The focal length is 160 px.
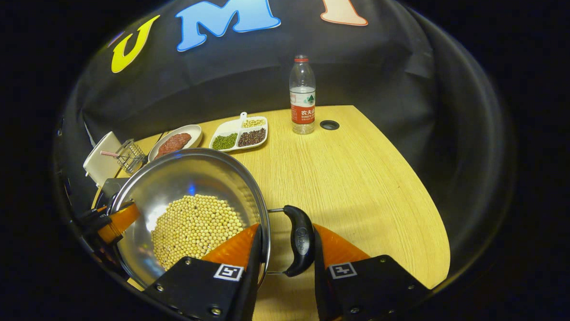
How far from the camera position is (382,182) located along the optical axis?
25.0 cm

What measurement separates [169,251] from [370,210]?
326mm

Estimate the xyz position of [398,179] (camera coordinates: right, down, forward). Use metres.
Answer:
(0.228, 0.043, 0.248)

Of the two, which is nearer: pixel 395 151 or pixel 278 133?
pixel 395 151

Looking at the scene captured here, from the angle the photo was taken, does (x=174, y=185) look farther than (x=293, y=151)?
No

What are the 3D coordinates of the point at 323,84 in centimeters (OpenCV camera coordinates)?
(12.7, -28.7, 44.7)

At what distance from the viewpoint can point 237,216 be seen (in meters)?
0.19

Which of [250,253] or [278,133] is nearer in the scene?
[250,253]

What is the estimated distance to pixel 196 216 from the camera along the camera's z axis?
191mm

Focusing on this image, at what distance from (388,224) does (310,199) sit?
5.64 inches

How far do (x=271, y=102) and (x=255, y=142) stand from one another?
0.23 metres

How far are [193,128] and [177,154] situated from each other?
0.31 m

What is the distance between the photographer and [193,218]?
0.19 metres

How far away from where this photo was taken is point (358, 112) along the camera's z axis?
0.47m

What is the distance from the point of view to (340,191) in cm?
25.1

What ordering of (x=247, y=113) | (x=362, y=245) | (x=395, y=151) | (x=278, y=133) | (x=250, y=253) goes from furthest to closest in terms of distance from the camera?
(x=247, y=113)
(x=278, y=133)
(x=395, y=151)
(x=362, y=245)
(x=250, y=253)

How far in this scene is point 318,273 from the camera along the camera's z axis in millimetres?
63

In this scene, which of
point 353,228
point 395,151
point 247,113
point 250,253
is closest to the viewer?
point 250,253

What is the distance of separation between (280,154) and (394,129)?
527 millimetres

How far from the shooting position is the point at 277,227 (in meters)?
0.21

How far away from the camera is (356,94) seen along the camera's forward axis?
467 mm

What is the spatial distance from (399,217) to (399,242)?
0.169 ft

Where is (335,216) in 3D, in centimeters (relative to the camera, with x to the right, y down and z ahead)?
(7.9, 9.7, 21.7)
